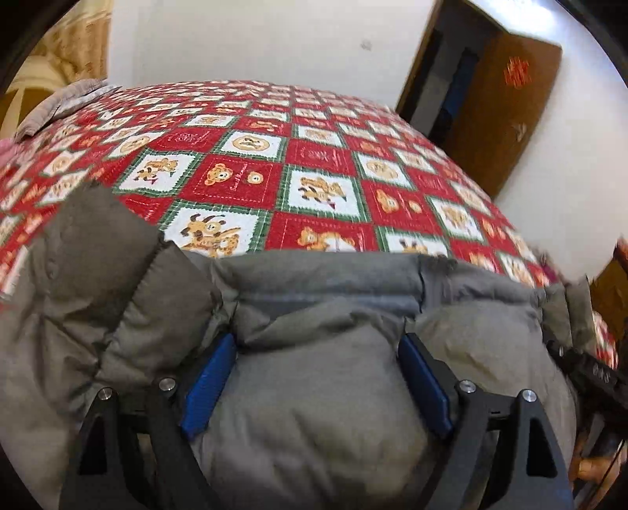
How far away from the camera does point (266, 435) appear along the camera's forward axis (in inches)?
2.66

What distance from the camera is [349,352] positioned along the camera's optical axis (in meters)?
0.097

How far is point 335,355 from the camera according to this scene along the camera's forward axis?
96 millimetres

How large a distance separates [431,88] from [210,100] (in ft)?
12.123

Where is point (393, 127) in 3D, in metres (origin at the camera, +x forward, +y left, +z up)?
(0.576, -0.222, 0.405)

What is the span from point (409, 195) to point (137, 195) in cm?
32.7

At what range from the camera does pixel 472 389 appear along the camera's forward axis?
0.204ft

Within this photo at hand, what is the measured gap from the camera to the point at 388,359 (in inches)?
3.84

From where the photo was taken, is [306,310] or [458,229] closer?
[306,310]

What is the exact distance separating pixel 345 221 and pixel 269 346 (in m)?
0.156

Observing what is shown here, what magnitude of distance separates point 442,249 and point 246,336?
0.217 metres

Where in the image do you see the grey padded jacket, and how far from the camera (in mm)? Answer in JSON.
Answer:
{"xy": [314, 411], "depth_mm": 74}

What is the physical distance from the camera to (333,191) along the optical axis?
0.256 m

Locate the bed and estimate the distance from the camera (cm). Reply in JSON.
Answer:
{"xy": [314, 188], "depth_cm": 25.1}

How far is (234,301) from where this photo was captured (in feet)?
0.380

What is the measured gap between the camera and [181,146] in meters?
0.258

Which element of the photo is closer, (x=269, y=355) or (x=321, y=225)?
(x=269, y=355)

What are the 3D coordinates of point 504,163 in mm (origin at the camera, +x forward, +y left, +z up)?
(1394, -1562, 881)
